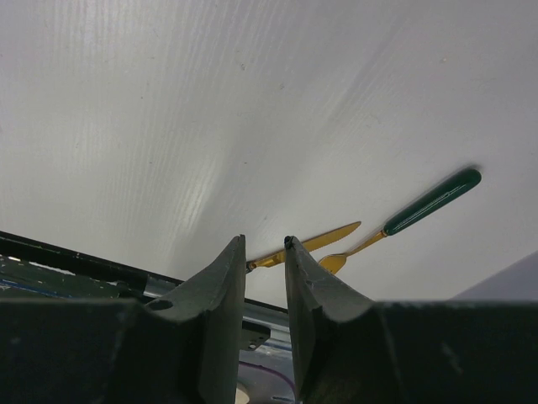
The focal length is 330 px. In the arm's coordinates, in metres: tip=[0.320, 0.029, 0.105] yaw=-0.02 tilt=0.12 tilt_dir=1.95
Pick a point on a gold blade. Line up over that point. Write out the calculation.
Gold blade: at (322, 240)
Going straight down, the gripper lands at: (272, 128)
Gap right in the image: about 0.045 m
Gap up in the image: about -0.114 m
Image right, in the arm's axes = (cos(yaw), sin(yaw)) = (cos(-0.02), sin(-0.02)) = (1.000, -0.020)
Image up, in the arm's axes = (-sin(yaw), cos(yaw)) = (0.020, 1.000)
Move = gap right * image right + gap up * image up = 0.045 * (1.000, -0.020) + (-0.114) * (0.020, 1.000) = (0.043, -0.115) m
Target = tip + move = (0.320, 0.029) + (0.043, -0.115) = (0.363, -0.086) m
Distance to move = sqrt(0.043^2 + (-0.115)^2) = 0.123 m
Lined up before the move (within 0.02 m)? 0.123 >= 0.02, so no
